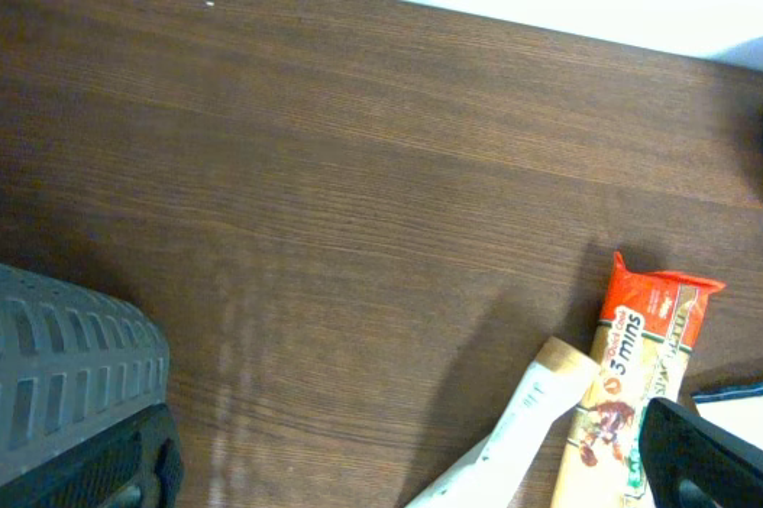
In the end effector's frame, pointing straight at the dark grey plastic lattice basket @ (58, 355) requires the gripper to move down.
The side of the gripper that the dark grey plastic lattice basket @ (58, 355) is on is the left.
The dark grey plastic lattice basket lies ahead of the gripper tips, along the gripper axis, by 4.1 inches.
